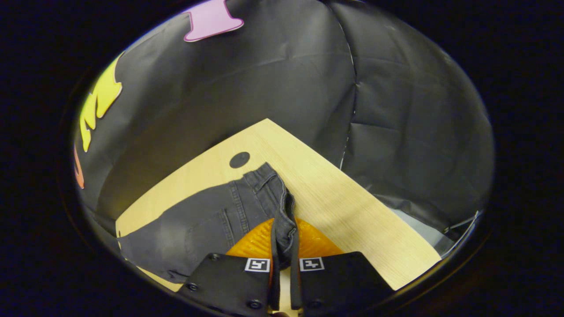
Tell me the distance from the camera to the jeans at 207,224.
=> 185 mm from the camera.
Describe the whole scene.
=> A wide-angle view looks past a gripper with orange fingers toward a pair of dark jeans on a light wooden table. Black sheeting hangs behind the table, with a few colourful cut-out shapes on it towards the upper left. The corners of the picture are black.
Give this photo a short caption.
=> Gripper holding dark jeans over a table
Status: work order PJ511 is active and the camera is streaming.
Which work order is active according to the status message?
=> The active work order is PJ511.
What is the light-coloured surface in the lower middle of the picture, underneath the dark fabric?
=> It is a light wooden tabletop.
